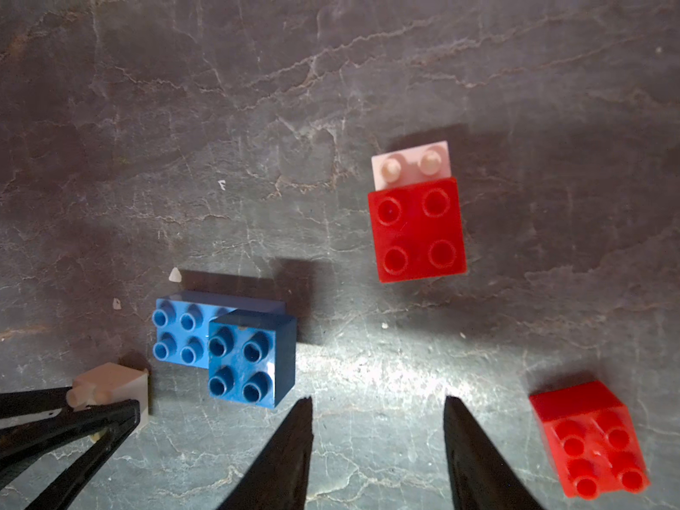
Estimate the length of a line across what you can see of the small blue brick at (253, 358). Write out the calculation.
Actual size ≈ 3.6 cm
Endpoints: (208, 355), (294, 362)
Size in pixels = √((294 - 208)² + (362 - 355)²) = 86 px
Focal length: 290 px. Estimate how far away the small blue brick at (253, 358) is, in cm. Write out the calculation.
Depth = focal length · actual size / size in pixels = 290 · 3.6 / 86 = 12.1 cm
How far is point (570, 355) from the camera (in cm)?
13.3
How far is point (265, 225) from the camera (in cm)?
15.7
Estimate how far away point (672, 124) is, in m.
0.12
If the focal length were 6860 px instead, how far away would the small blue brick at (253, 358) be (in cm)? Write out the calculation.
Depth = focal length · actual size / size in pixels = 6860 · 3.6 / 86 = 287.2 cm
